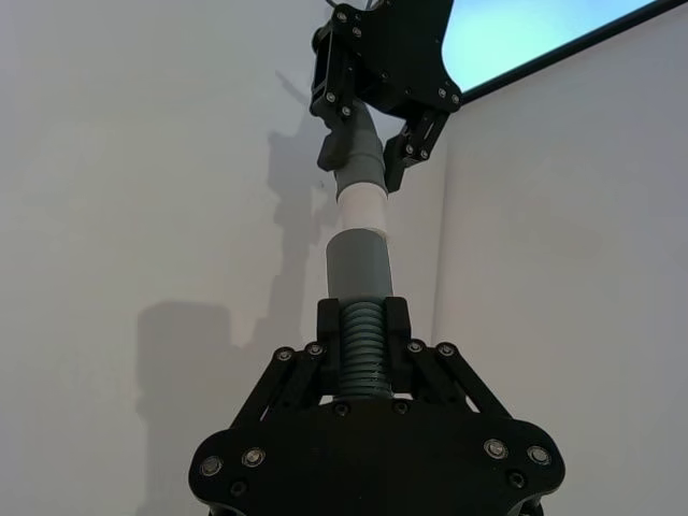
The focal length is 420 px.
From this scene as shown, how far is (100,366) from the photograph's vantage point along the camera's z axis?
8.13 inches

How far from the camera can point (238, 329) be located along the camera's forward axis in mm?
260

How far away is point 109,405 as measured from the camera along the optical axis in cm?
20.5

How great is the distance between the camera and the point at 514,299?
1.509 feet

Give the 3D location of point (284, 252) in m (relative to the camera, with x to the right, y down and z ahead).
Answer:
(-0.045, -0.004, 0.307)

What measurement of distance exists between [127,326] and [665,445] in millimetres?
388

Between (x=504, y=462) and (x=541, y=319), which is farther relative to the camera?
(x=541, y=319)

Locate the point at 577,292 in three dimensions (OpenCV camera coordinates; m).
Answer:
(0.228, 0.035, 0.412)

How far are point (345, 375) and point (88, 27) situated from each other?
0.819 feet

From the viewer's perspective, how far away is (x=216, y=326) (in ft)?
0.82

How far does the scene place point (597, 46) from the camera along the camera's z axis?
0.54 meters

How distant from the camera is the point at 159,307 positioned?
0.761 feet

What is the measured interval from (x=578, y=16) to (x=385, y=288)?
62.3cm

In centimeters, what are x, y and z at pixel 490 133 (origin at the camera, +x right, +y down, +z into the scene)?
(20.6, -17.7, 60.0)

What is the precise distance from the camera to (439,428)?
0.11 meters

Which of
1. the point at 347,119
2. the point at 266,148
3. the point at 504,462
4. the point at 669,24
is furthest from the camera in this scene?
the point at 669,24

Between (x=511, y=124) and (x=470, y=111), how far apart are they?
0.09 meters

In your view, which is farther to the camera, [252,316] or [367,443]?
[252,316]

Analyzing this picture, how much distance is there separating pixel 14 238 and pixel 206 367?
0.368 ft

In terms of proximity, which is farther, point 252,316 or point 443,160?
point 443,160

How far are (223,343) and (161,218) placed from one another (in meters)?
0.08

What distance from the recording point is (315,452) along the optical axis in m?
0.10

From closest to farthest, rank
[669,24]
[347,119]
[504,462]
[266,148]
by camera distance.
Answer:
1. [504,462]
2. [347,119]
3. [266,148]
4. [669,24]
